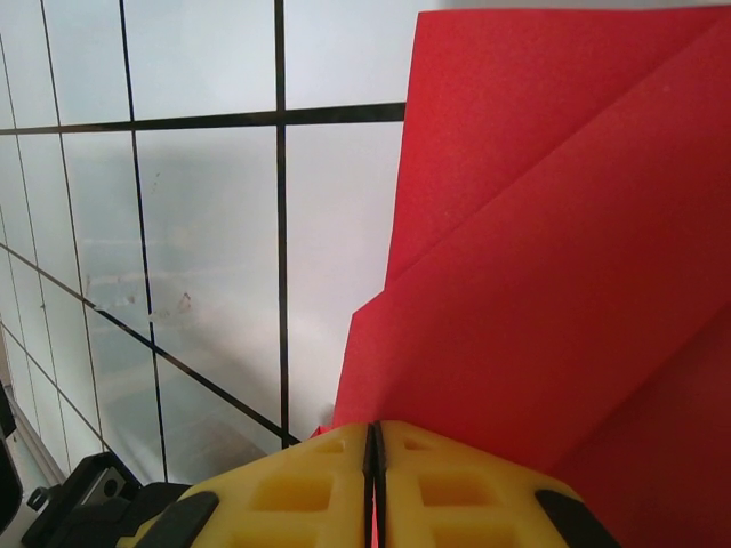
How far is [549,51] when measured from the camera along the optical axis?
2.54 inches

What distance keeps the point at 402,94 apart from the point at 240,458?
5.74 inches

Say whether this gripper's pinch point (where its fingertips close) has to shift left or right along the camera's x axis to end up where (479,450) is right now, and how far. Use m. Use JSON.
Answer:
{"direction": "right", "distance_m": 0.017}

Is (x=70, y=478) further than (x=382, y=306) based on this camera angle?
Yes

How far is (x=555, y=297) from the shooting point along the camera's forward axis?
64 mm

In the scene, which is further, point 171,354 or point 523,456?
point 171,354

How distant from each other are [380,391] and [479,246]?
0.04 m

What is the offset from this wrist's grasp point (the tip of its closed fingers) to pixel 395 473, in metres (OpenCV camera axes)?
(0.003, -0.005, -0.025)

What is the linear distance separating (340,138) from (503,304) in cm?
6.2

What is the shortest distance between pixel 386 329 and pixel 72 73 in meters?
0.23

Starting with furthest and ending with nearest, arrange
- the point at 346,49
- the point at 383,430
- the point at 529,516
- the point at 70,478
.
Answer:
the point at 70,478, the point at 346,49, the point at 383,430, the point at 529,516

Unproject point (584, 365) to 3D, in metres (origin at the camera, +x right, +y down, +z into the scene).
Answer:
(0.031, 0.012, 0.063)

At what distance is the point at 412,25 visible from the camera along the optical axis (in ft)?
0.30

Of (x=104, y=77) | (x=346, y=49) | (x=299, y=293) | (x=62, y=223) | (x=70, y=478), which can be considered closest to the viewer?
(x=346, y=49)

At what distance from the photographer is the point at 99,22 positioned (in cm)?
19.2

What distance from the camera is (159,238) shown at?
0.618ft

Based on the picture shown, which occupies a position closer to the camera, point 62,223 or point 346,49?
point 346,49

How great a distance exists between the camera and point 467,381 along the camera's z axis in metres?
0.07

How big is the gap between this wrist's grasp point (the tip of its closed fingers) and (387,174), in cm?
5.9

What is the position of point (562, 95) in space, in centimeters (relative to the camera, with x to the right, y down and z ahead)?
(2.8, -2.6, 6.3)

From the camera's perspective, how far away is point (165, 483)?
15.2 centimetres

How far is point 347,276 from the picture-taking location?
0.12 m

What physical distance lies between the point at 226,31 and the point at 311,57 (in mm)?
39

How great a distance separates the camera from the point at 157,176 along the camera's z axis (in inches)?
7.09

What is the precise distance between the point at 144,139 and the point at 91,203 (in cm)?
7.9

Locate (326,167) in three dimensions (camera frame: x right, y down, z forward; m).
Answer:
(-0.010, -0.029, 0.115)

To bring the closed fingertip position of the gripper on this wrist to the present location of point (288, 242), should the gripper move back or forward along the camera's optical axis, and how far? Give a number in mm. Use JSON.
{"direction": "forward", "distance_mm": 38}
